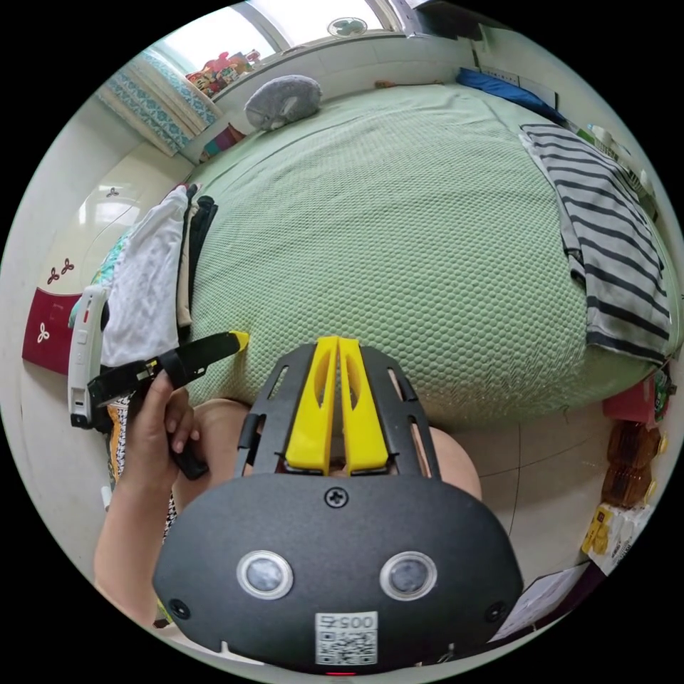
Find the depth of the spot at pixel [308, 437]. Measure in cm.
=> 6.6
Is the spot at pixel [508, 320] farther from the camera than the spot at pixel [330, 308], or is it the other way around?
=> spot at pixel [330, 308]
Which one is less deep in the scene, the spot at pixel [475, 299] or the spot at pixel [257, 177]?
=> spot at pixel [475, 299]
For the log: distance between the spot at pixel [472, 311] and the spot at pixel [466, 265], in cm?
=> 4.4
